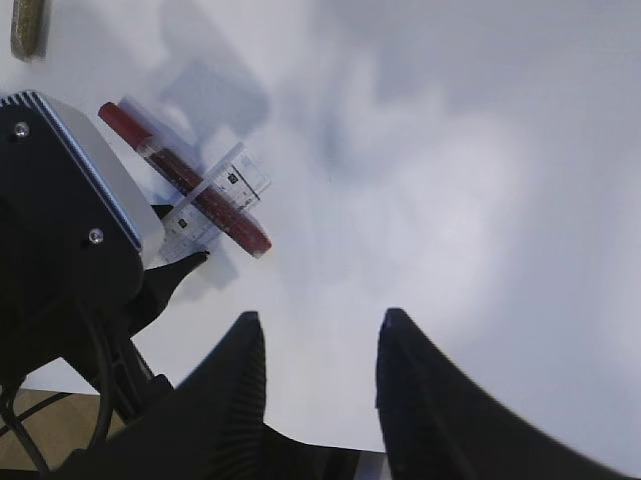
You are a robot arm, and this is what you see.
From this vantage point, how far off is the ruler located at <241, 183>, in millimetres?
About 281 mm.
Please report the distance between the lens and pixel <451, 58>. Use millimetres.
About 236 mm.
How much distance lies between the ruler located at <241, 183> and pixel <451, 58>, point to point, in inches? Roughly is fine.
About 5 in.
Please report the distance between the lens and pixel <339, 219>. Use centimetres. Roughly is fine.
About 28 cm.
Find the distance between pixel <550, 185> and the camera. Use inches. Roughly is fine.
About 9 in.
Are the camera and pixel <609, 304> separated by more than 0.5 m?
Nope.
